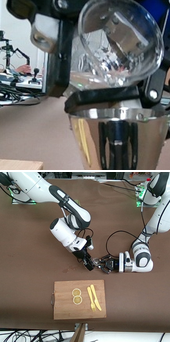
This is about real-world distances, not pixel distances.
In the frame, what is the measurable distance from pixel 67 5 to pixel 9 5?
4.4 centimetres

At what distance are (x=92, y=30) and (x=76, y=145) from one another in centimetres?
45.9

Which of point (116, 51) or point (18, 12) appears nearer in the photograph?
point (116, 51)

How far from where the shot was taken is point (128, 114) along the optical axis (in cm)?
12.9

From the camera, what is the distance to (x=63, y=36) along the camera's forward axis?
0.181m

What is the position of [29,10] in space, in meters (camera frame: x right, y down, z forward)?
(-0.032, -0.045, 0.198)

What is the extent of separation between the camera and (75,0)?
0.184 m

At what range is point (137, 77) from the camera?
0.175 m

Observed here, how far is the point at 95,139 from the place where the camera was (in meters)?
0.126

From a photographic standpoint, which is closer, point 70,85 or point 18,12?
point 70,85

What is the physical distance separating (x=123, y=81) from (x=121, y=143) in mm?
58

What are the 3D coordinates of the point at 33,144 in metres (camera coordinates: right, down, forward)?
(-0.096, 0.113, 0.591)

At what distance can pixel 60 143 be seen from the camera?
610mm

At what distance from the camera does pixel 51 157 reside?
1.693ft

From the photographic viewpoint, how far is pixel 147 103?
172mm

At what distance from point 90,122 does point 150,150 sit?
28 millimetres

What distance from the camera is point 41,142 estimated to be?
61.5 centimetres

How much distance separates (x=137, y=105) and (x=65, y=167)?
0.326 metres

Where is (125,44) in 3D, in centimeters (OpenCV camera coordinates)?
(2.4, -2.4, 18.2)
